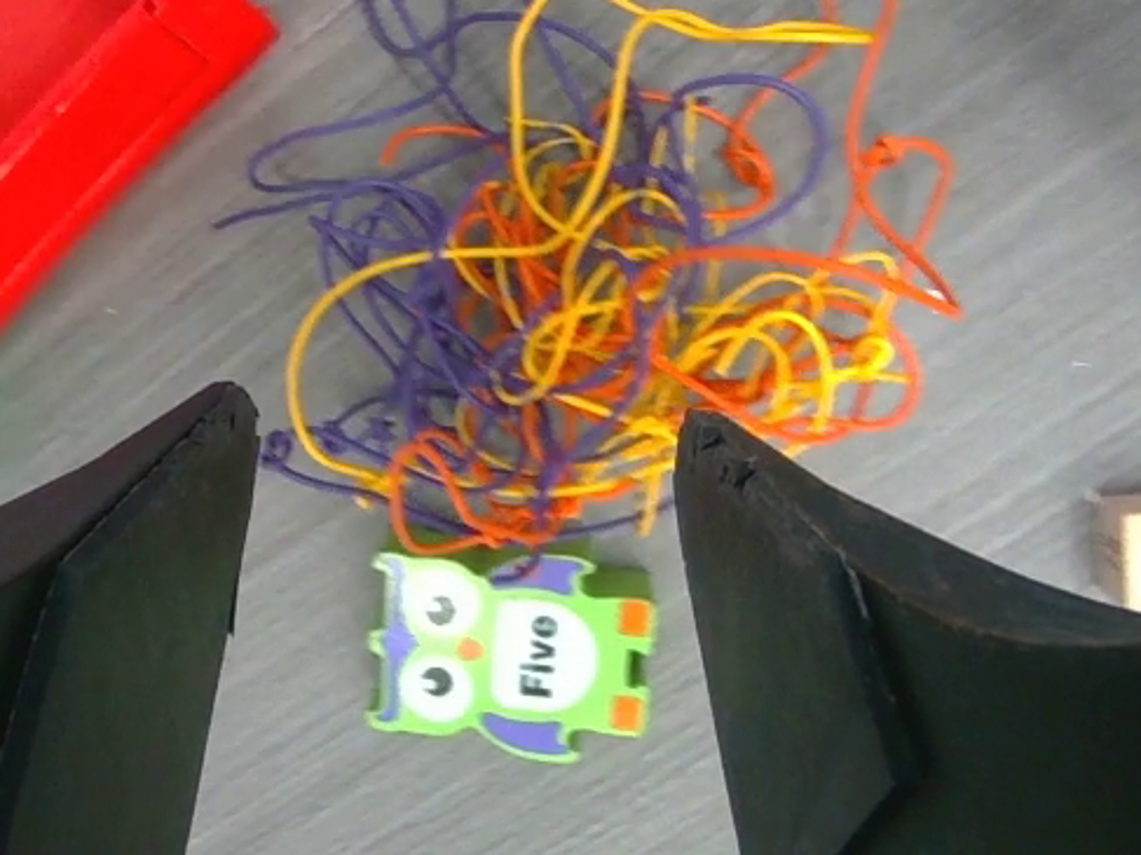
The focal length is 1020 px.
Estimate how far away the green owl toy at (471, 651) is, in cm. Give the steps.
Real span ≈ 6.7 cm
Edges: (370, 646), (642, 662)
Apparent span = √((642 - 370)² + (662 - 646)²) = 272 px
Depth = focal length · real span / apparent span = 1020 · 6.7 / 272 = 25.1 cm
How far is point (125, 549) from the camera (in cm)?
9.3
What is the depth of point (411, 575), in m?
0.248
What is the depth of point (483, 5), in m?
0.244
